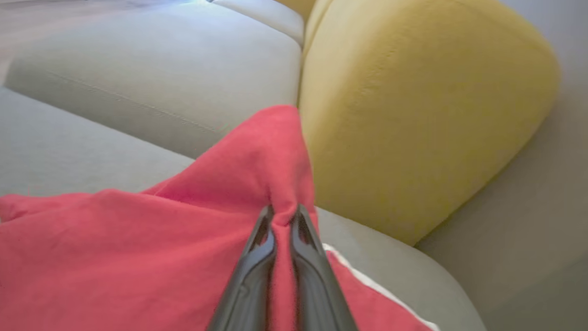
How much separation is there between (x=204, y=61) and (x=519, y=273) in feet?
2.408

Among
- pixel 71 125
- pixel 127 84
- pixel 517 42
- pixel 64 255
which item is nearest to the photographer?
pixel 64 255

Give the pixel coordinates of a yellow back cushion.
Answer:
(417, 102)

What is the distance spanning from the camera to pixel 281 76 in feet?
2.697

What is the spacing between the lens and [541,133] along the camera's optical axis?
1.380ft

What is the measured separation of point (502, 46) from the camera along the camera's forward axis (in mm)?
351

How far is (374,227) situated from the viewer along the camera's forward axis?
52.0 cm

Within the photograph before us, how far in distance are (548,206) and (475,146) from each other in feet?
0.421

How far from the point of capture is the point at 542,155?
407 mm

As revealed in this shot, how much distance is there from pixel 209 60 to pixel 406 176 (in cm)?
53.3

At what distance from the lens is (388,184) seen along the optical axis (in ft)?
1.514

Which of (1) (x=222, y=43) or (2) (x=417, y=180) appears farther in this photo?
(1) (x=222, y=43)

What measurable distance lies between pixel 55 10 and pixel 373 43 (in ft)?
6.312

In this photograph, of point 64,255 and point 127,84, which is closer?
point 64,255

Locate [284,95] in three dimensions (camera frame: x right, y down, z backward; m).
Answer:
(-0.027, -0.189, -0.726)

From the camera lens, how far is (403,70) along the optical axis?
36.9cm

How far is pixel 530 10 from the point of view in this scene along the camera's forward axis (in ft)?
1.783

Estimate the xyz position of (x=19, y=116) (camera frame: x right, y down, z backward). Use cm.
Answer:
(-31.7, -5.8, -27.7)
